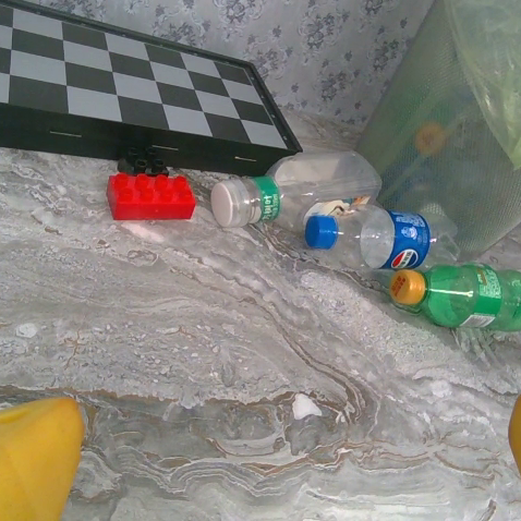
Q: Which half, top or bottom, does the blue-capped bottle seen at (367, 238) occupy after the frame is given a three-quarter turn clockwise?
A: top
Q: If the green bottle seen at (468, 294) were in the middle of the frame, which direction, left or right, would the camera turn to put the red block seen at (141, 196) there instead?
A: left
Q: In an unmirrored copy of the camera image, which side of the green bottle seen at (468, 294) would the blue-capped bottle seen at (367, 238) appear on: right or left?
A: left
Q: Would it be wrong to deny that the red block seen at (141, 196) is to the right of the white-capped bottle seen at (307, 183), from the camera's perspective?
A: no
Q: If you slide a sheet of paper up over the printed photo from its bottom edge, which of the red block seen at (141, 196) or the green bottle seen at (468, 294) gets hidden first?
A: the green bottle
